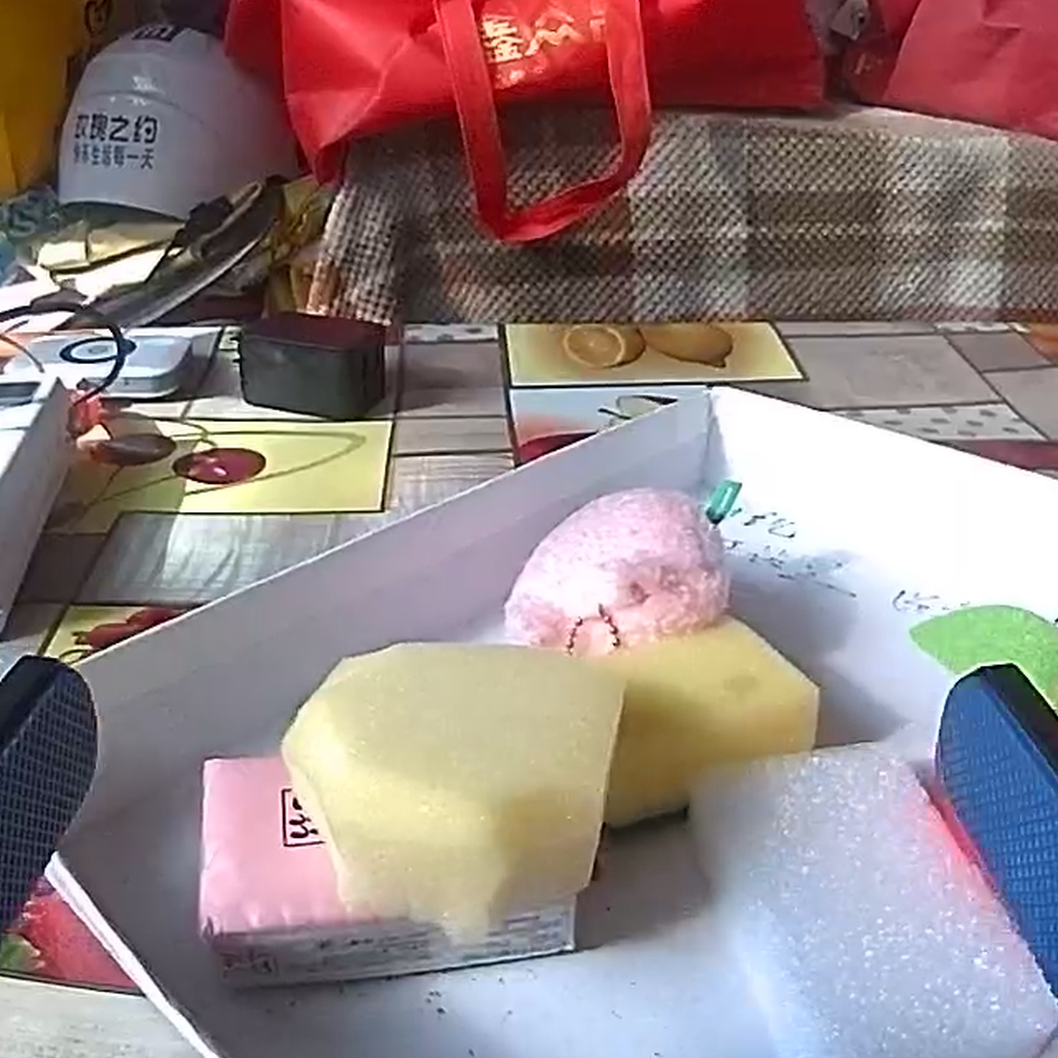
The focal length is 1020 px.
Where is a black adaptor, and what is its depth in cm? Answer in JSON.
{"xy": [313, 366], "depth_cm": 47.4}
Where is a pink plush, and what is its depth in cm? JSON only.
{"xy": [615, 572], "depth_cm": 25.2}
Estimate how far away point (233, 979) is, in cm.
17.1
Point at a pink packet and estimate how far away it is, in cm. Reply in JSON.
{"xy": [268, 853], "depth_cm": 17.8}
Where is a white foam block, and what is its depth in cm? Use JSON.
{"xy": [880, 953], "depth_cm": 16.4}
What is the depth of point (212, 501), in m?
0.389
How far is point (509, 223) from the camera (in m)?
0.683
